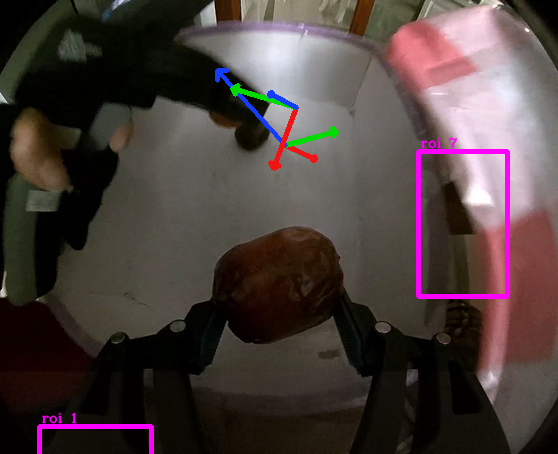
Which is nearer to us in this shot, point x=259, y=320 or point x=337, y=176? point x=259, y=320
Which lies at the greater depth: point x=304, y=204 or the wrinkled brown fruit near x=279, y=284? point x=304, y=204
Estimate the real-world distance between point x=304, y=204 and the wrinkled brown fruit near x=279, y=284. roughly 147 mm
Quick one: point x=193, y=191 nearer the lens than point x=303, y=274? nope
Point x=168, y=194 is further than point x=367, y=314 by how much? roughly 126 mm
